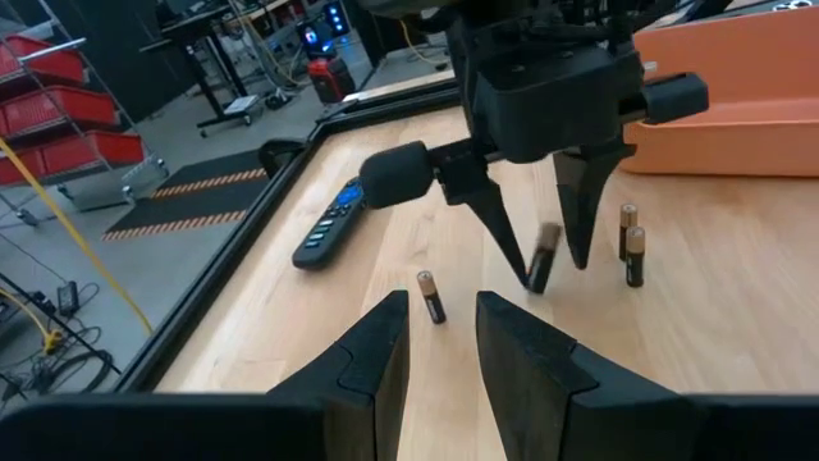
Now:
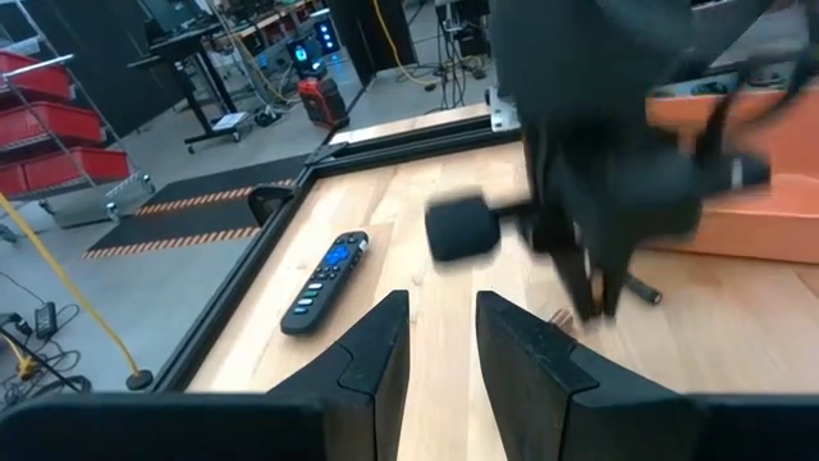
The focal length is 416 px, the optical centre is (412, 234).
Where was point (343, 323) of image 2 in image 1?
[354, 257]
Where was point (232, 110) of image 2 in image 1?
[243, 94]
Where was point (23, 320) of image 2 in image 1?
[46, 298]
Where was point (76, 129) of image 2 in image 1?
[91, 113]
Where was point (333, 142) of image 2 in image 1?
[343, 101]
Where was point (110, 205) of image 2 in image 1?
[126, 188]
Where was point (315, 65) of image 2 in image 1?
[325, 48]
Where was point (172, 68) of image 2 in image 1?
[183, 52]
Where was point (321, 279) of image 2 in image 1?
[332, 217]
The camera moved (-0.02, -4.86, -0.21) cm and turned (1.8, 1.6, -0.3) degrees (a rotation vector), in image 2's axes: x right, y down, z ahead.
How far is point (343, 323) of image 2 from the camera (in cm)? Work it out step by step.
Match in image 1: (354, 257)
Lens distortion: small
With the camera's turn undone = (354, 257) rotated by (-1.8, -1.6, 0.3) degrees = (342, 270)
Parallax in y = 270 - 323 = -53 px
Pixels from centre = 270 - 234 = 36 px
Depth = (focal length · move down - pixels from centre · move ahead) / parallax = (416 · (-4.86) - 36 · (-0.21)) / (-53) = (-2021.76 - (-7.56)) / (-53) = -2014.2 / (-53) = 38.0 cm
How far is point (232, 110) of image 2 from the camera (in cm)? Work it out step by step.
Match in image 1: (243, 94)
Lens distortion: small
With the camera's turn undone = (243, 94) rotated by (-1.8, -1.6, 0.3) degrees = (232, 106)
Parallax in y = 106 - 110 = -4 px, too small to triangulate
Depth ≈ 418.7 cm
